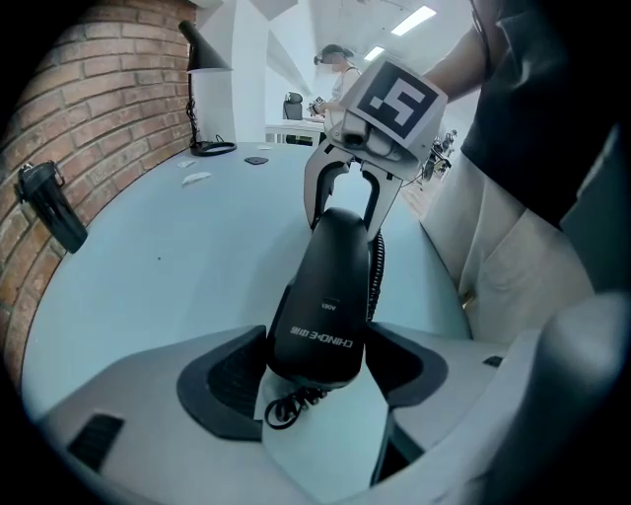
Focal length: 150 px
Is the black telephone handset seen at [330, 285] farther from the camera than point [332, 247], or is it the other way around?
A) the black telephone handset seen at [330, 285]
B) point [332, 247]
B)

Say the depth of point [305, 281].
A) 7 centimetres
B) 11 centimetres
B)

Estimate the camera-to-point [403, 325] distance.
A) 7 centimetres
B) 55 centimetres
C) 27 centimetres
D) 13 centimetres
D)

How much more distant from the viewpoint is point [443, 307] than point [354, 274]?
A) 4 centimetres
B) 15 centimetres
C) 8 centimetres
A)

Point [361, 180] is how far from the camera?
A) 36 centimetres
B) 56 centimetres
A)

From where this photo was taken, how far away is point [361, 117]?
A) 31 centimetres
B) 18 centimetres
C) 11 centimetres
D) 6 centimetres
C)

